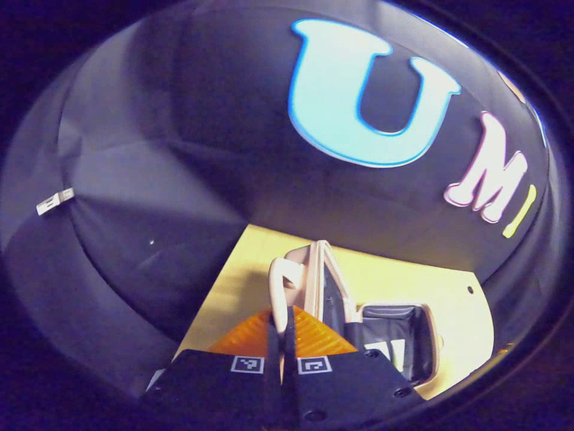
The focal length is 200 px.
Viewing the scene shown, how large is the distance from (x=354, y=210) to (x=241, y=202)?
0.27 meters

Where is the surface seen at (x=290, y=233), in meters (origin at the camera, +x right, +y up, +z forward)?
(0.011, -0.059, 0.540)

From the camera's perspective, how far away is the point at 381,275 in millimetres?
543

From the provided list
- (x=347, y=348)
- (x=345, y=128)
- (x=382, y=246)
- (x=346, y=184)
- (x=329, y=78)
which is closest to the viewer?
(x=347, y=348)

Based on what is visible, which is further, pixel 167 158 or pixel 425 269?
pixel 425 269

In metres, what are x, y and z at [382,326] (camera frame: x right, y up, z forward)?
(0.245, -0.315, 0.362)

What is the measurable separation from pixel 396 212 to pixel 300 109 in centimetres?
35.0

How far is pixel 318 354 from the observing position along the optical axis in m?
0.07

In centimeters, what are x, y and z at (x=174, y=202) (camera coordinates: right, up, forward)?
(-24.3, 3.3, 36.2)

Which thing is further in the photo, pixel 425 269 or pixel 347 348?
pixel 425 269

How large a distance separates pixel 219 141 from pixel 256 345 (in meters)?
0.35

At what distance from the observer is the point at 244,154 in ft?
1.12

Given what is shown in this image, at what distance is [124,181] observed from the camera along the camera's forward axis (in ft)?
0.90

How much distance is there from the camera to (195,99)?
0.25 metres

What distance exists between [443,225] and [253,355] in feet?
1.98

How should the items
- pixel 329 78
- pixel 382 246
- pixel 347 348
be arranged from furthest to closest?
pixel 382 246
pixel 329 78
pixel 347 348

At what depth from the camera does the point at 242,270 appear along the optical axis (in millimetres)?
459

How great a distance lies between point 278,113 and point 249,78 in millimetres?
87

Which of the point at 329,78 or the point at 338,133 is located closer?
the point at 329,78

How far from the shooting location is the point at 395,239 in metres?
0.50

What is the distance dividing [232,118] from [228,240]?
0.36m

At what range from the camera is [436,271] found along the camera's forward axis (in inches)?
23.58

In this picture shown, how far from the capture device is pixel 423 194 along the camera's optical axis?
367 mm
